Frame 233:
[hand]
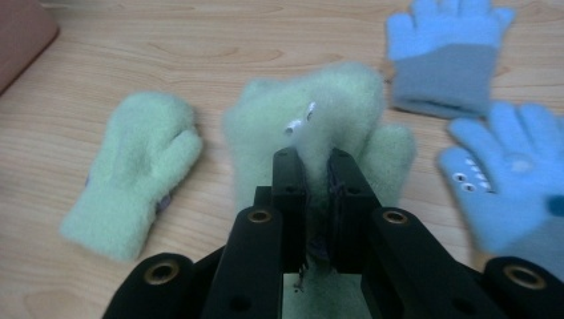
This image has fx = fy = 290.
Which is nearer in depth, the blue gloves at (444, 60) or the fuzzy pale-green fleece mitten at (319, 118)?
The fuzzy pale-green fleece mitten.
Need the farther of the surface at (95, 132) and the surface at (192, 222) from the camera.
The surface at (95, 132).
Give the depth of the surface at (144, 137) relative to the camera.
18.6cm.
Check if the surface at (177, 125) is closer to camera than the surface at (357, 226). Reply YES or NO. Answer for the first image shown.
NO.
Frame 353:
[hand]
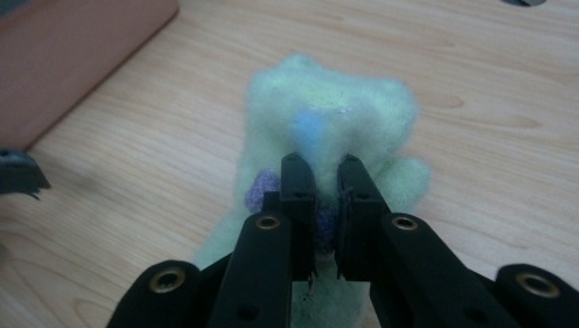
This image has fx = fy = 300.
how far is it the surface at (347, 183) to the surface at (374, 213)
1.2cm.
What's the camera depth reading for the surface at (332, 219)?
9.0cm.
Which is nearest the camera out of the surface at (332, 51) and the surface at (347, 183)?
The surface at (347, 183).
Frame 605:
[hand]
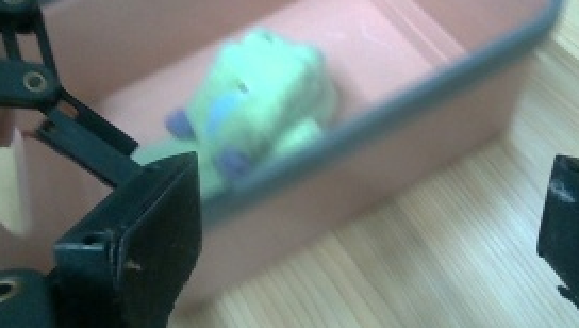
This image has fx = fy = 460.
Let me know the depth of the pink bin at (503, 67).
17.6cm.
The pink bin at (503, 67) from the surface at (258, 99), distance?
11.5cm.
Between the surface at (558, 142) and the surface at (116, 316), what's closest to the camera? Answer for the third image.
The surface at (116, 316).
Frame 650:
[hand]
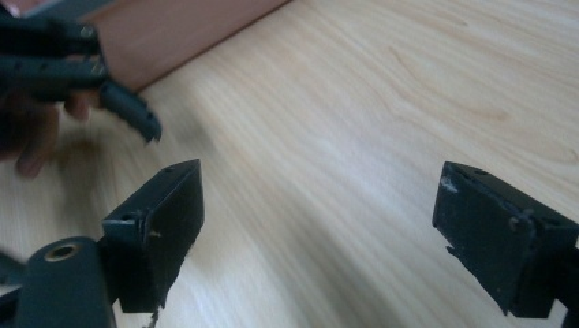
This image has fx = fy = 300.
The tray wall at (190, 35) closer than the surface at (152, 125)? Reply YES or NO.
NO.
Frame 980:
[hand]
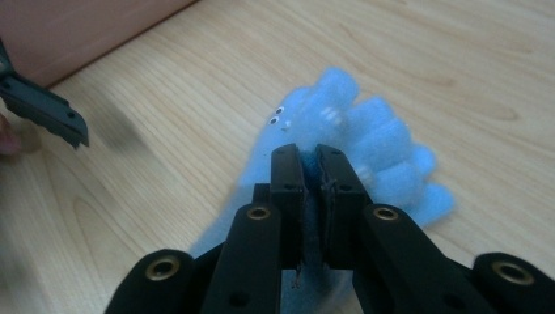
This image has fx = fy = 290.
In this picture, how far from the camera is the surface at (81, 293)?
14.2cm.
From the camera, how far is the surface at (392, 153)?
11.7cm.
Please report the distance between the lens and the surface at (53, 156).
18.5cm.
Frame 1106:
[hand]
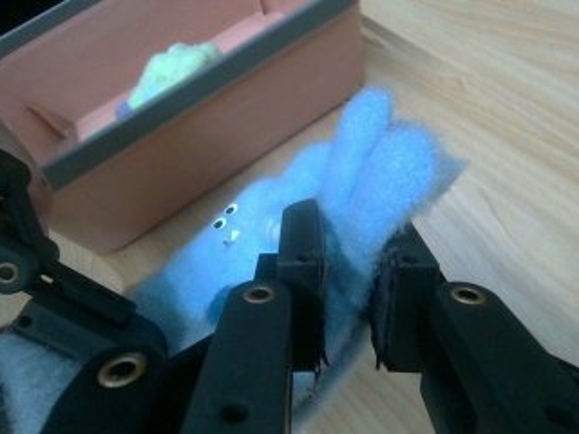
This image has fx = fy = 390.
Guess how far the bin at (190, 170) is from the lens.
26.1cm.
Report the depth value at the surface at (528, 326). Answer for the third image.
19.6cm.
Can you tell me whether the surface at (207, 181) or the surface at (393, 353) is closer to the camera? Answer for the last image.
The surface at (393, 353).
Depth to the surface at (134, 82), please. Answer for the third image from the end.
25.8cm.
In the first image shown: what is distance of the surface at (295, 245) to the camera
7.9cm.
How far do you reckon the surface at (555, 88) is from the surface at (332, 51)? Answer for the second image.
16.9cm.
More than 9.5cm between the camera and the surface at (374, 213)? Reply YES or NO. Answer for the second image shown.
NO.
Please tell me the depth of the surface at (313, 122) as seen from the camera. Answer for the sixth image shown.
29.6cm.
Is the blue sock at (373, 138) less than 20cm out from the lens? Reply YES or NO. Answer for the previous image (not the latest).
YES.
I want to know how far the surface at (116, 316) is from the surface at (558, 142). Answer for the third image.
24.2cm.
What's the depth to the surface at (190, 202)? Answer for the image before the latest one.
16.3cm.
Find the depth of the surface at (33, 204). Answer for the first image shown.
20.7cm.
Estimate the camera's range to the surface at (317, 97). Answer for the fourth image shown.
22.3cm.
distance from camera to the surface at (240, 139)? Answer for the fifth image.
18.2cm.
